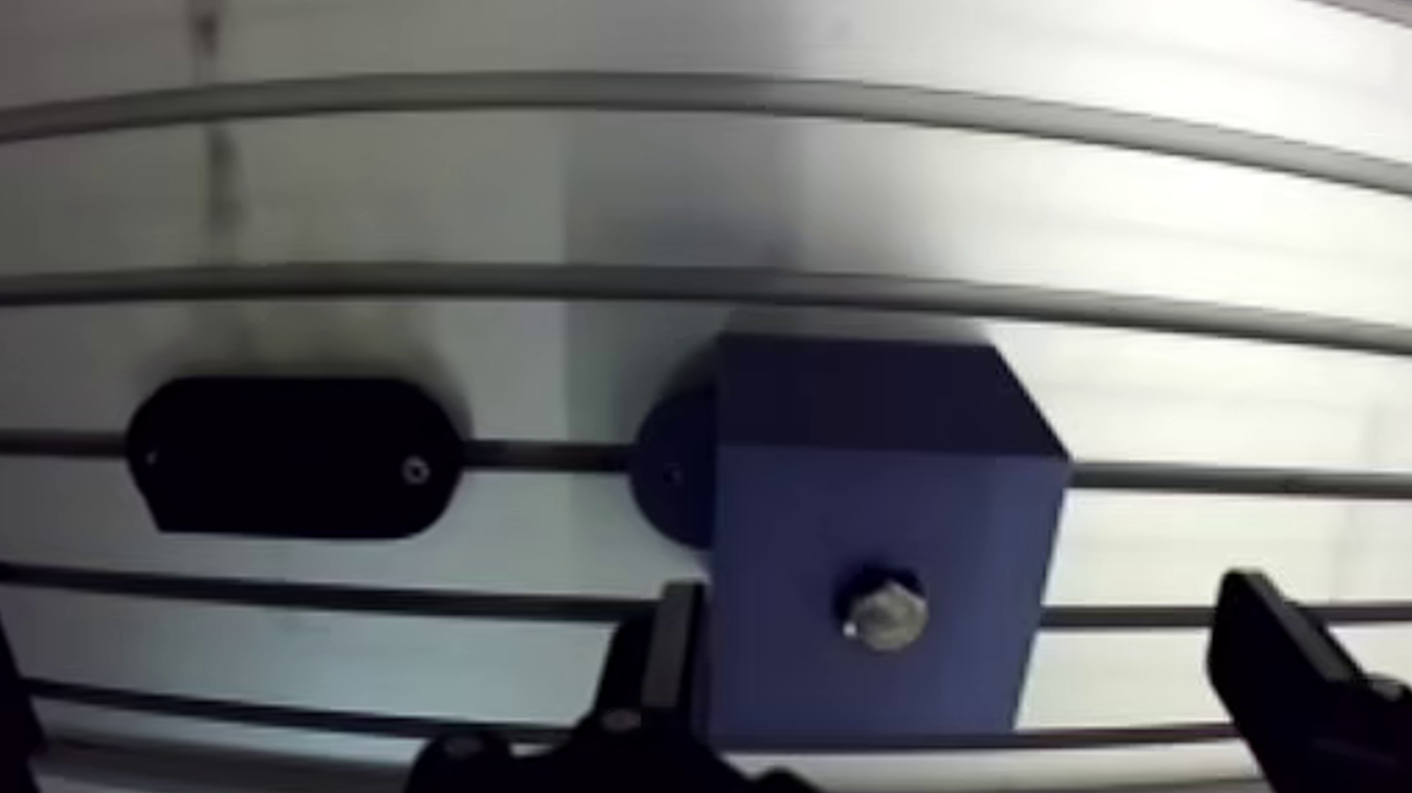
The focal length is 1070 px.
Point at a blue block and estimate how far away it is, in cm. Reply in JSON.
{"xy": [861, 453], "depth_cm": 21.7}
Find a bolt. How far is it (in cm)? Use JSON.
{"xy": [886, 616], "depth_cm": 23.0}
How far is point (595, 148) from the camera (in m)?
0.252
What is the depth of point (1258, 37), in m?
0.243
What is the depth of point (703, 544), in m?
0.289
